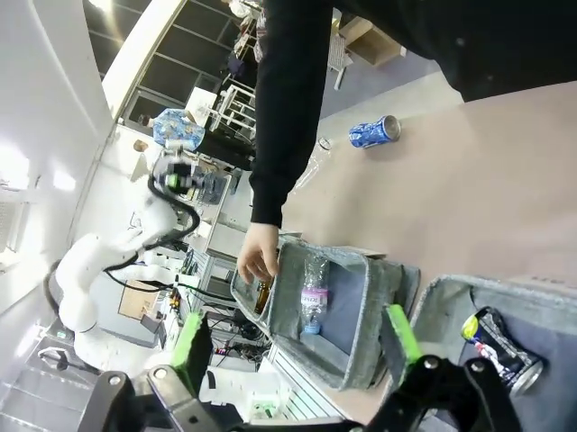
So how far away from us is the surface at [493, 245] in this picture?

About 38.7 centimeters from the camera.

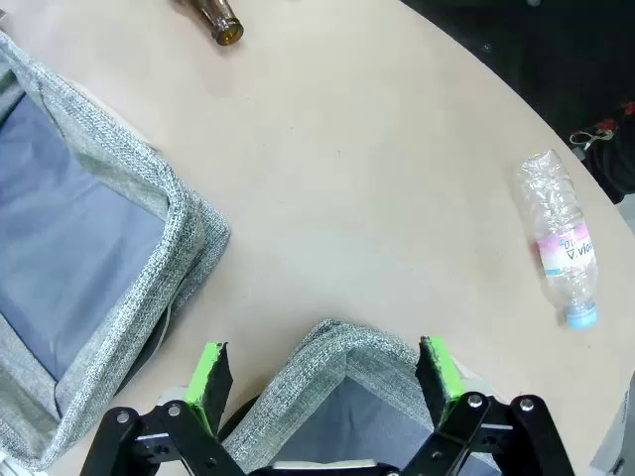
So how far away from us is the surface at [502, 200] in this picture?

About 30.9 centimeters from the camera.

